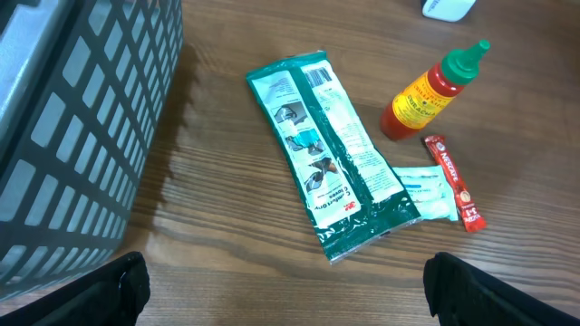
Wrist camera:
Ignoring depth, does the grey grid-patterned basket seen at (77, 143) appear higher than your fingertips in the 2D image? yes
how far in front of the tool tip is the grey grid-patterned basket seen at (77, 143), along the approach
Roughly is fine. 11 centimetres
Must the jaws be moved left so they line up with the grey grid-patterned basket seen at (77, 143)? yes
